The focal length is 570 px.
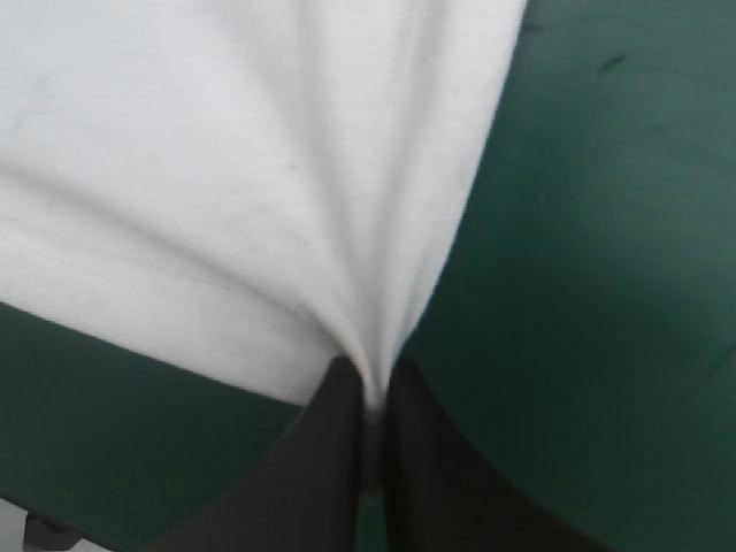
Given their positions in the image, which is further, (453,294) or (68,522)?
(68,522)

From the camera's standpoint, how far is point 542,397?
0.136 meters

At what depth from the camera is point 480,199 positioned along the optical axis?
129mm

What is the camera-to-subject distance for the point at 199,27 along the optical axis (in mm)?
129

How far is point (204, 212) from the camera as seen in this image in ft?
0.453

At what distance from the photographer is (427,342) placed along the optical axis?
0.140 m

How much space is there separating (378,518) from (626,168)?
0.362 ft

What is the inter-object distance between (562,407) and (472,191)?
0.056 m

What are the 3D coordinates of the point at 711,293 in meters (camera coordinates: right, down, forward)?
(0.073, 0.009, 0.122)

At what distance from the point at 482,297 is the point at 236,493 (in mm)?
79

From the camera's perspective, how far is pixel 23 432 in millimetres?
178

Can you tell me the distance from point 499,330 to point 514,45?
6.4 centimetres

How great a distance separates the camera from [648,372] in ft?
0.422

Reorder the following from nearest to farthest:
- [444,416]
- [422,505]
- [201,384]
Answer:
[422,505] < [444,416] < [201,384]

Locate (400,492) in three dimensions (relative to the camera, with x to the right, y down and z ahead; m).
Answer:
(0.005, 0.034, 0.080)

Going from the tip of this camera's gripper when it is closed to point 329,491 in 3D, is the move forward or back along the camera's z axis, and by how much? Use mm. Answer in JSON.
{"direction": "back", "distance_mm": 50}

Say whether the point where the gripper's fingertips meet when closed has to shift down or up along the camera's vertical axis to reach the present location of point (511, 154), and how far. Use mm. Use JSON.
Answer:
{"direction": "up", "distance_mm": 53}

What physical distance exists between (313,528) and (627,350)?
0.093 meters

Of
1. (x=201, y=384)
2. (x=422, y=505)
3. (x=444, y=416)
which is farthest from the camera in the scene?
(x=201, y=384)

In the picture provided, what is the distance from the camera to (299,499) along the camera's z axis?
7.0 centimetres

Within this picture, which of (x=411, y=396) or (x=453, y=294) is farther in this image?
(x=453, y=294)

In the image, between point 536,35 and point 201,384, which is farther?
point 201,384

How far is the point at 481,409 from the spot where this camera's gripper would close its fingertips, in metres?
0.033

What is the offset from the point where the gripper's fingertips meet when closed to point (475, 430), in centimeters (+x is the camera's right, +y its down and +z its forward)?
(2.6, 1.3, 2.0)

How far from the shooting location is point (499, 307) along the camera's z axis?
13.3cm

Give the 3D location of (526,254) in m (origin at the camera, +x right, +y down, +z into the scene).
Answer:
(0.036, 0.001, 0.129)

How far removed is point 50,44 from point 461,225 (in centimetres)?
10.9
